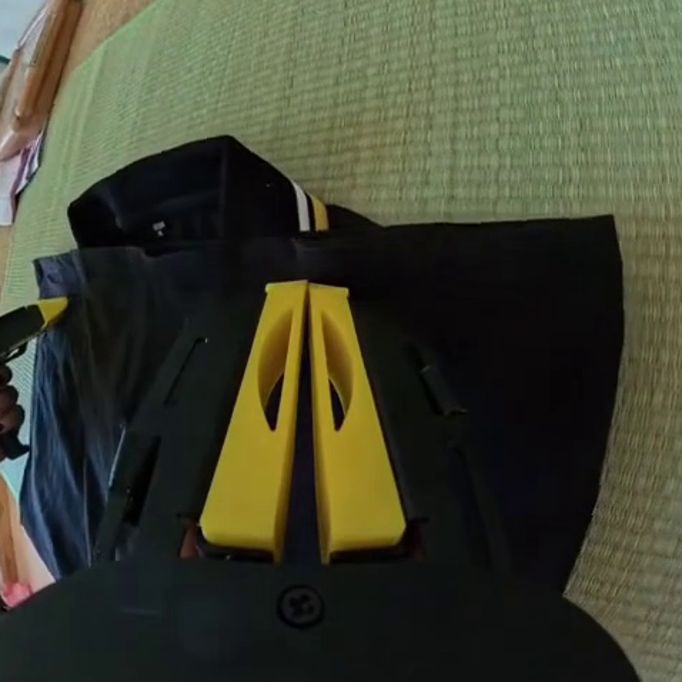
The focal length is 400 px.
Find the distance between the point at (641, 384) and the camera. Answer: approximately 12.3 cm
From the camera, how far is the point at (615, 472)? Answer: approximately 12.7 cm
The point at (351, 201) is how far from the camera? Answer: approximately 19.3 cm
